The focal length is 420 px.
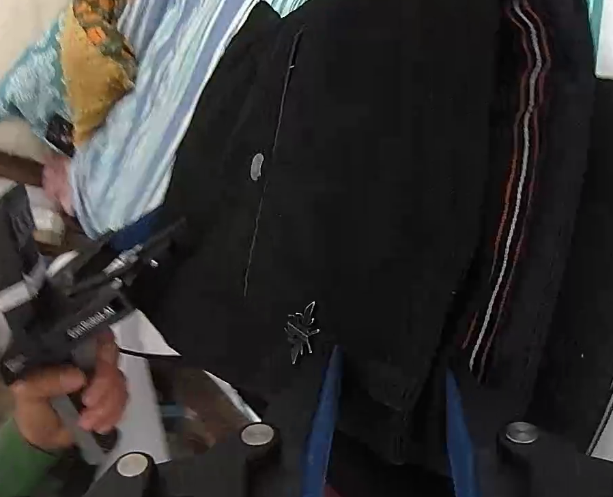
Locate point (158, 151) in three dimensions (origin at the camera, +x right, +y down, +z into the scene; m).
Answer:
(-0.168, -0.105, 0.436)

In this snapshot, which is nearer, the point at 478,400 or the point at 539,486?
the point at 539,486

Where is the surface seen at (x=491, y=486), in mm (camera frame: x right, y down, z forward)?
(33, 45, 63)

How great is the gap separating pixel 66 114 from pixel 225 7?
24.21 inches

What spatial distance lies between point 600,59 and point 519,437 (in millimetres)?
157

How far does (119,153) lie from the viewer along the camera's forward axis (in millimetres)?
595

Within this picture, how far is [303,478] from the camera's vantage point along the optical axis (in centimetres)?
7.1

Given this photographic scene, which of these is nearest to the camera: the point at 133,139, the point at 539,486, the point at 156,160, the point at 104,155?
the point at 539,486

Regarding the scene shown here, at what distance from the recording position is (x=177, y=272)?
0.851ft

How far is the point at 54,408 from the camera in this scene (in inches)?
9.25

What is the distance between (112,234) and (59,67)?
72.6 cm

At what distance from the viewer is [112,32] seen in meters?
0.65

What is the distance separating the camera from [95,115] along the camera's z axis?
2.436 ft

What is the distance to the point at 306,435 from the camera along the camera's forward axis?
3.22 inches

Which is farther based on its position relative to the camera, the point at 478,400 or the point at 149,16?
the point at 149,16

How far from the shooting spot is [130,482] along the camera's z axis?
65 mm

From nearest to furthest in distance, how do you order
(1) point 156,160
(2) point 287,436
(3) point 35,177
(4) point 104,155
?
1. (2) point 287,436
2. (1) point 156,160
3. (4) point 104,155
4. (3) point 35,177

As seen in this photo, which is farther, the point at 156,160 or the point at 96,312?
the point at 156,160

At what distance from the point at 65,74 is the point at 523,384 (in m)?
0.91

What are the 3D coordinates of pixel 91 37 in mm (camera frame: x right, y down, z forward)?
(-414, -375, 625)

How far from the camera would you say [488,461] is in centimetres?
6.9

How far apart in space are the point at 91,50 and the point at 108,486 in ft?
2.56

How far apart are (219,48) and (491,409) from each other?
0.43 m
